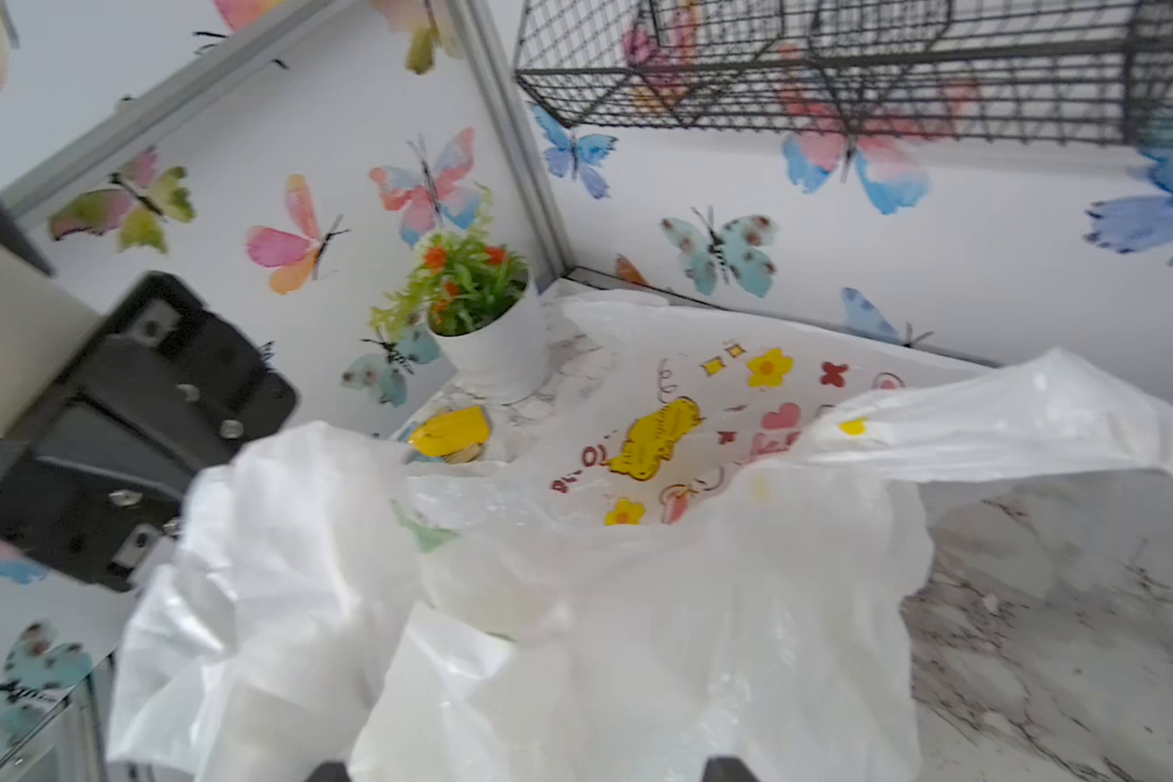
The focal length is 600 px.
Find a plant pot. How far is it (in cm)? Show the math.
Pixel: (498, 358)
Edges: (459, 375), (545, 330)
Size in pixels = √((545 − 459)² + (375 − 330)²) = 97 px
True size ≈ 10.6 cm
Depth = focal length × true size ÷ size in pixels = 600 × 10.6 ÷ 97 = 65.6 cm
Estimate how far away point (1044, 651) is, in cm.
36.4
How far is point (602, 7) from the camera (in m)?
0.546
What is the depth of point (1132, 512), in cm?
39.2
